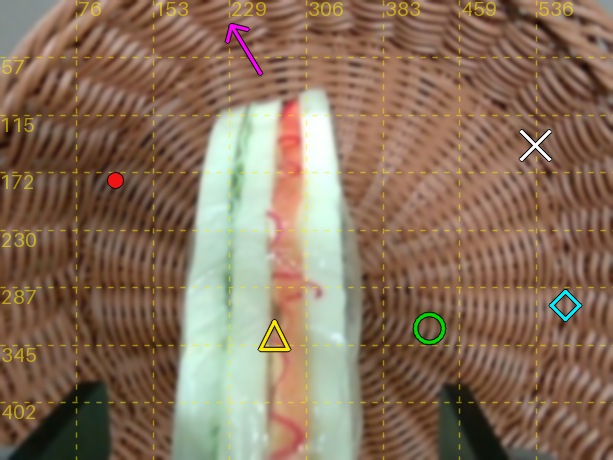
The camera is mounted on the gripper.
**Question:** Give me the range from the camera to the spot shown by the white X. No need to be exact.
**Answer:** 24 cm

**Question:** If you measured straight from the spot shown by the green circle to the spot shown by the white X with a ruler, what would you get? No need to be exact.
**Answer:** 9 cm

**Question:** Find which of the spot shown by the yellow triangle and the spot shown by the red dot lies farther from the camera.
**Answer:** the spot shown by the red dot

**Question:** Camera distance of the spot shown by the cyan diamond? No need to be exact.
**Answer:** 25 cm

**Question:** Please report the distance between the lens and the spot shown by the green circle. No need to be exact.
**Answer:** 26 cm

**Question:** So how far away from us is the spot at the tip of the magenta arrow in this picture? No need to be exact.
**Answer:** 23 cm

